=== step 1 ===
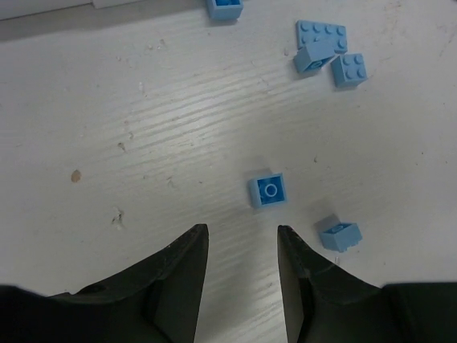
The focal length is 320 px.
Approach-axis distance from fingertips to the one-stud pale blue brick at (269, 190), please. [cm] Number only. 2.5
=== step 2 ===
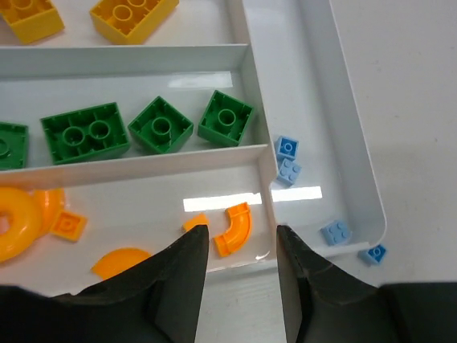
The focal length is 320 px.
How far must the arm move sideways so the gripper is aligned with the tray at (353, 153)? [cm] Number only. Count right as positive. 8.1
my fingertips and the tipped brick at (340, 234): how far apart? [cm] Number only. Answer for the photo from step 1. 5.2
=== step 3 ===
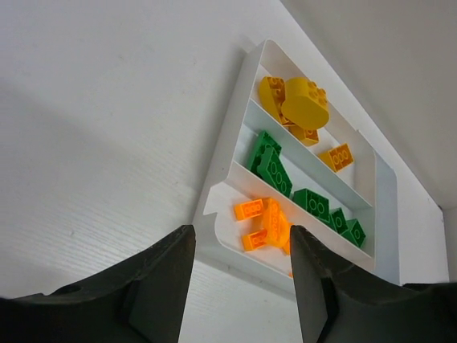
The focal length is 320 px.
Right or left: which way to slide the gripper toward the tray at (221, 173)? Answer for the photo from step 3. left
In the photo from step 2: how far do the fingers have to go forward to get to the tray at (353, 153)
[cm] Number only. 10.0
